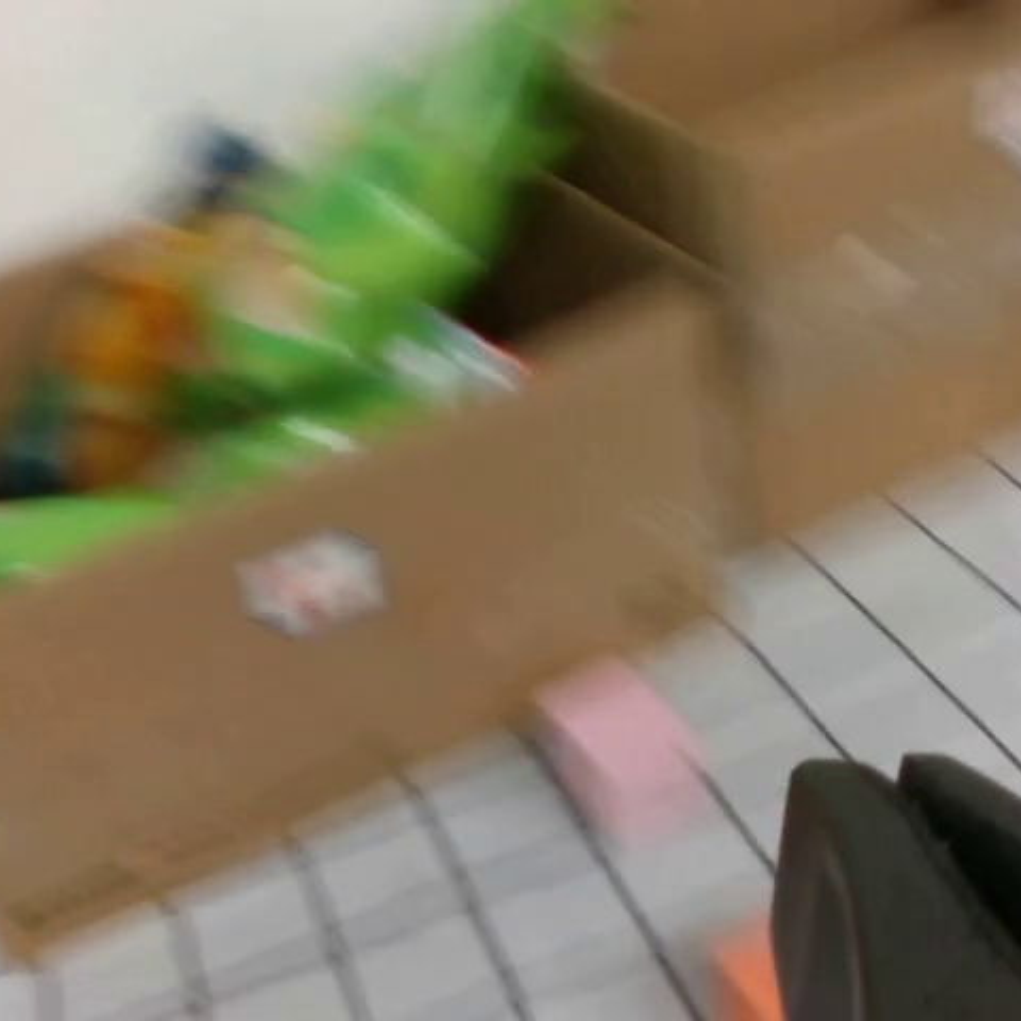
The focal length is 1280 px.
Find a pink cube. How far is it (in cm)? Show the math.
Position in the image: (622, 745)
Edges: (583, 670), (663, 830)
Apparent span = √((663 − 583)² + (830 − 670)²) = 179 px
Real span ≈ 6.5 cm
Depth = focal length × real span / apparent span = 1280 × 6.5 / 179 = 46.5 cm
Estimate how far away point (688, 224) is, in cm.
44.9
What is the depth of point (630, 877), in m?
0.44
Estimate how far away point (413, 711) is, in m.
0.46
